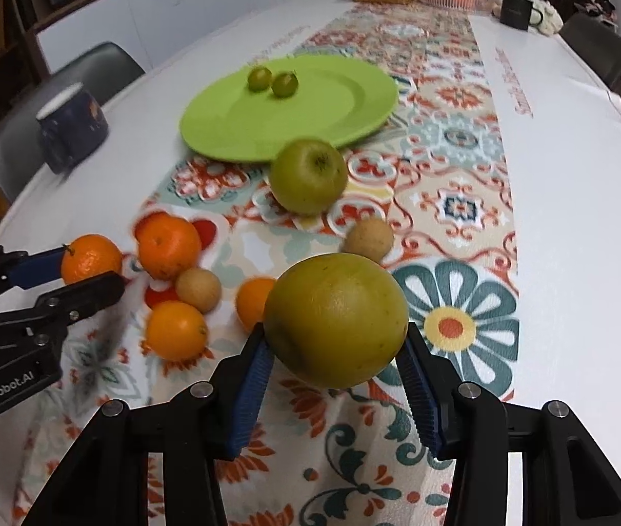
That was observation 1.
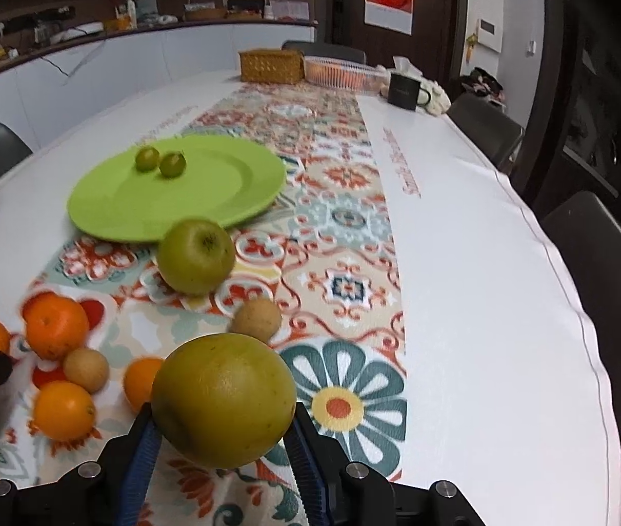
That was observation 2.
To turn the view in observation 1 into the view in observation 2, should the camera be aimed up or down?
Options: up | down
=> up
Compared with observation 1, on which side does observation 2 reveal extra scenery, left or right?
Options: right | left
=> right
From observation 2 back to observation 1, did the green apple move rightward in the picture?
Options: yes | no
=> yes
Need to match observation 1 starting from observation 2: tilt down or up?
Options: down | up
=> down
